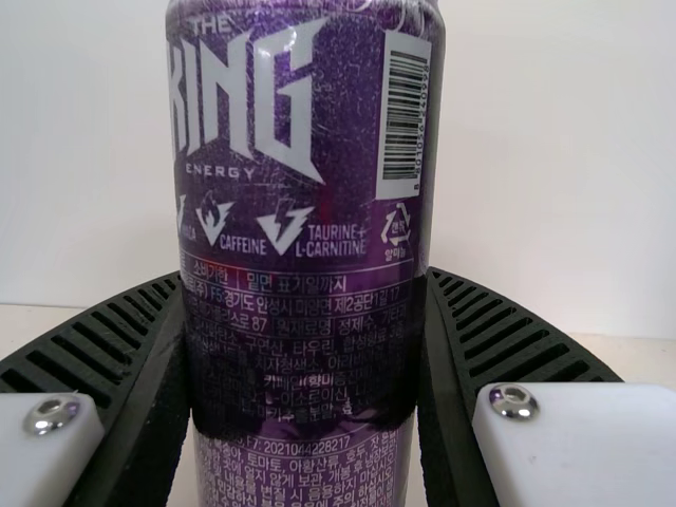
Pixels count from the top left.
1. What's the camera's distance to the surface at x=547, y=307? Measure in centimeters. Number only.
25.2
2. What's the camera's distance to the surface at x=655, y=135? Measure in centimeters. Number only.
20.7
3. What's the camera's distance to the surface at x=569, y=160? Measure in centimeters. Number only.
21.1
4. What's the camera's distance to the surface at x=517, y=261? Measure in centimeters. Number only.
23.6
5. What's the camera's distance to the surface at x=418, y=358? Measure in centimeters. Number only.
9.9
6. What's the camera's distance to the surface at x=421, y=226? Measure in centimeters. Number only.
9.0
